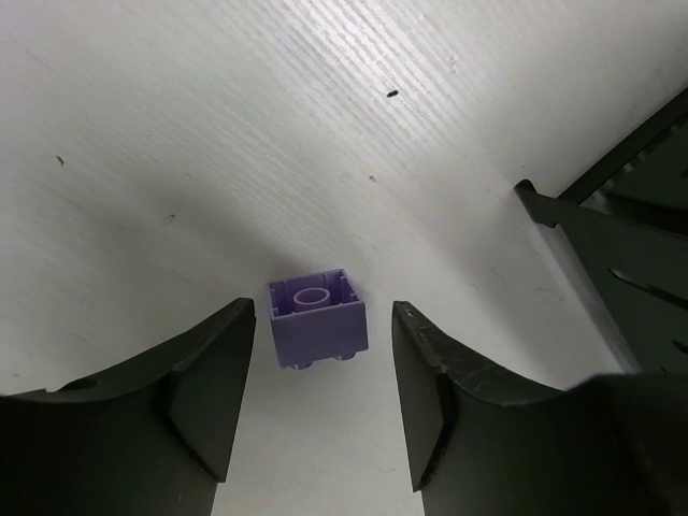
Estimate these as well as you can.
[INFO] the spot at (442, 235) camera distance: 17.4 centimeters
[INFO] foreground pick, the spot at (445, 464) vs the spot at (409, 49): The spot at (445, 464)
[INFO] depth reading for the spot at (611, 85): 16.7 centimeters
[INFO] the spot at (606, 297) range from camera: 17.1 centimeters
